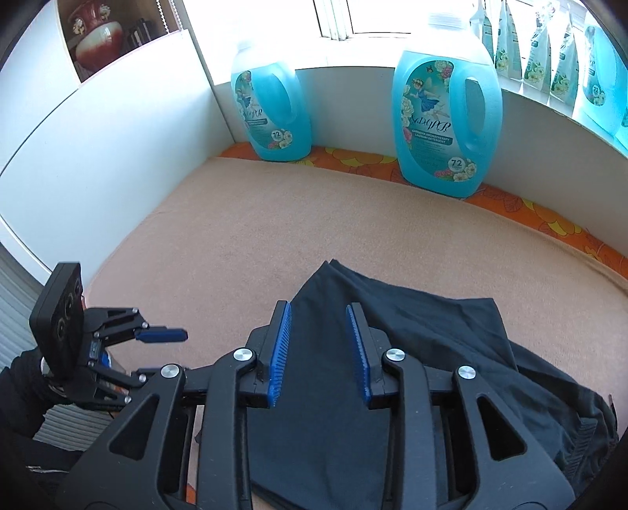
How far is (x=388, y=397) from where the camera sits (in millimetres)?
64

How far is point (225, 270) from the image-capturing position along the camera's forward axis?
1.088ft

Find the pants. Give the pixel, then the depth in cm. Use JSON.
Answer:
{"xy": [432, 334], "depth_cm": 20.4}

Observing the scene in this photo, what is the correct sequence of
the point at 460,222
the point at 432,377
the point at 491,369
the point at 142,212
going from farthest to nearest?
1. the point at 142,212
2. the point at 460,222
3. the point at 491,369
4. the point at 432,377

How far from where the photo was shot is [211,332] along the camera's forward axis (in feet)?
0.896

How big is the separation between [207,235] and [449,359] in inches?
15.39

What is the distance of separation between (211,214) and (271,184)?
0.415 feet

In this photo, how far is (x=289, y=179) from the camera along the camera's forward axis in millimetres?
444

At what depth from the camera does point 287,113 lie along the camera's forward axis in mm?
407

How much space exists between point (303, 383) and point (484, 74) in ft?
1.303

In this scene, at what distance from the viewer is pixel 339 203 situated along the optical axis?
37.3 centimetres

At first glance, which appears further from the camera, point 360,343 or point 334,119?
point 334,119

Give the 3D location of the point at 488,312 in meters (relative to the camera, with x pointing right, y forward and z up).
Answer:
(0.188, 0.207, -0.069)

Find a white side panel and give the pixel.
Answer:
(98, 157)

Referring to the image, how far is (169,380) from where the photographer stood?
0.060m

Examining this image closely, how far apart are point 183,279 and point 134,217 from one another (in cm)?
28.5

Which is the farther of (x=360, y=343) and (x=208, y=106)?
(x=208, y=106)

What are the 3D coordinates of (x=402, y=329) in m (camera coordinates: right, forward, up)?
(0.086, 0.216, -0.079)

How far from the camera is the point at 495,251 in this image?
0.266 meters
